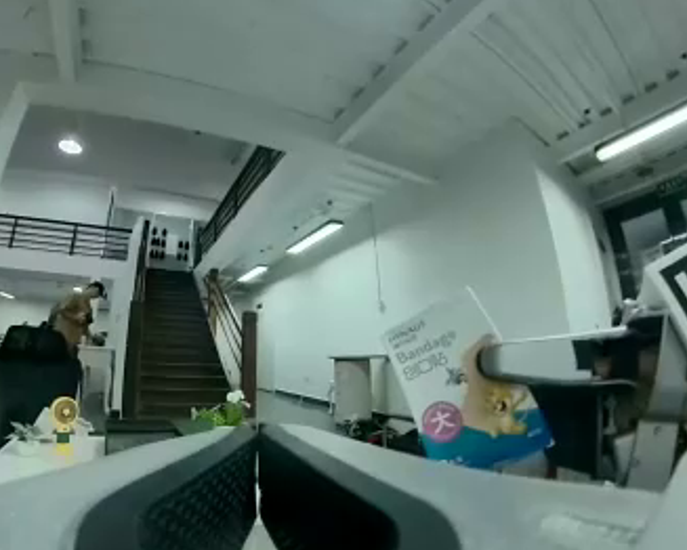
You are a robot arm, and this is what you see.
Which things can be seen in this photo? The photo shows a staircase, railings, ceiling lights, a person in a cap, a plant with white flowers, a small yellow object, a bandage package and gripper jaws.
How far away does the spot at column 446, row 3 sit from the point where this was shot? 1.55 m.
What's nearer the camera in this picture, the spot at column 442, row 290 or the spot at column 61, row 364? The spot at column 61, row 364.
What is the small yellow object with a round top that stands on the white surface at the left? It appears to be a small yellow toy or miniature fan with a round head.
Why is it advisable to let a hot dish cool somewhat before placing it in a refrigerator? A very hot dish can warm the refrigerator's interior and the other food stored inside it.
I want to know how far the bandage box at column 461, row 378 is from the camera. 0.24 m.
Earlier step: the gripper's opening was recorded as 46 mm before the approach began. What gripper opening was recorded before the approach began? 46 mm
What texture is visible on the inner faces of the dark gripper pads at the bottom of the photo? A grid of small raised dots
